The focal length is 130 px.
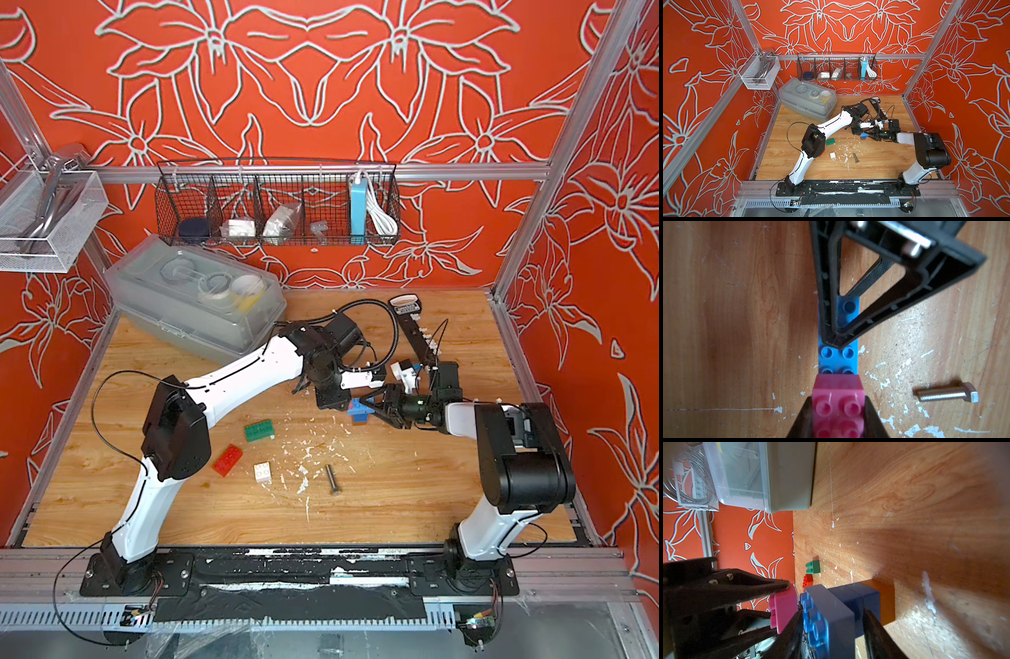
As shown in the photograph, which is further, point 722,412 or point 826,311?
point 722,412

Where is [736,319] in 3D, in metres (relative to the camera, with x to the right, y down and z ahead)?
(-0.137, -0.014, 0.184)

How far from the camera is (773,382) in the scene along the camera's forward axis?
0.194 metres

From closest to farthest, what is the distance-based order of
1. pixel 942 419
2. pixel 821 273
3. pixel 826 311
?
pixel 821 273, pixel 826 311, pixel 942 419

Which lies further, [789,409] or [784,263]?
[789,409]

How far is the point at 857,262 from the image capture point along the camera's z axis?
169 mm

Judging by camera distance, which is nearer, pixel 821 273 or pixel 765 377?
pixel 821 273

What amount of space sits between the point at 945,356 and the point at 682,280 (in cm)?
36.9

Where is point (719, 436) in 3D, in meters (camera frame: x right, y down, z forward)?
(-0.181, 0.154, 0.208)

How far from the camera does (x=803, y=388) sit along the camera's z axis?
0.634ft

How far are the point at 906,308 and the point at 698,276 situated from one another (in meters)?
0.253

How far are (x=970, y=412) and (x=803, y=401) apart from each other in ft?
0.776

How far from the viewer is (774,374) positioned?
0.192 metres

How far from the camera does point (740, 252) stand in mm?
172

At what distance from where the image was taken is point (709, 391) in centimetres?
19.9

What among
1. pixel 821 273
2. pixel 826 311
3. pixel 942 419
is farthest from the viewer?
pixel 942 419

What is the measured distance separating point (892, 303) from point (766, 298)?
0.550 feet

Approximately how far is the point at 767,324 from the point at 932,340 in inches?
8.78

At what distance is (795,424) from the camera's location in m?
0.066

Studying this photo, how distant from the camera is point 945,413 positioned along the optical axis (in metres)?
0.192

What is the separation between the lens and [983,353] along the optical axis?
7.09 inches

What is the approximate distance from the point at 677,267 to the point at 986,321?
41.5 centimetres

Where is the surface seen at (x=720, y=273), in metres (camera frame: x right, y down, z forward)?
(-0.154, -0.070, 0.176)
